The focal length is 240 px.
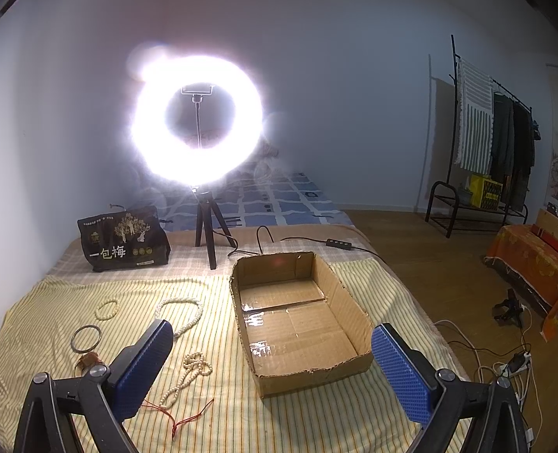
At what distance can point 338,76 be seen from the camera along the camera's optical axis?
1.54 meters

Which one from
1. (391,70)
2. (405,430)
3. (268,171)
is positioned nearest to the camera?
(405,430)

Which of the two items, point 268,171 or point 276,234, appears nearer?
point 276,234

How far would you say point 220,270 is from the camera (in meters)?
0.53

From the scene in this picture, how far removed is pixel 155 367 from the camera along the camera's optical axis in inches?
3.06

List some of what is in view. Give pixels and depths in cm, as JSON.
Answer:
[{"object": "cardboard box", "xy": [350, 308], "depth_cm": 34.8}]

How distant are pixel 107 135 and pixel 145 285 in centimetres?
80.4

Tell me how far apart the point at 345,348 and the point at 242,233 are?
0.47m

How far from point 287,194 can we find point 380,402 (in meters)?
1.05

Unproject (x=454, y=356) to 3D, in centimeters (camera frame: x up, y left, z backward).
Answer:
(-22.1, -32.1, -29.5)

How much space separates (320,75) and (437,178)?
4.656 feet

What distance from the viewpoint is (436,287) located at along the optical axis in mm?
1006

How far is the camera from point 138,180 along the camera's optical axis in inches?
45.49

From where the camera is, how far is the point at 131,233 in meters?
0.50

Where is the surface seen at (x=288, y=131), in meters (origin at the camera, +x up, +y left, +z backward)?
(0.711, -0.076, -1.689)

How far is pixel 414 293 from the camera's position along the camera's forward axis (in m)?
0.98

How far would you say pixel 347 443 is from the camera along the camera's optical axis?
18.4 centimetres

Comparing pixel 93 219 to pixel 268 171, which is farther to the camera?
pixel 268 171
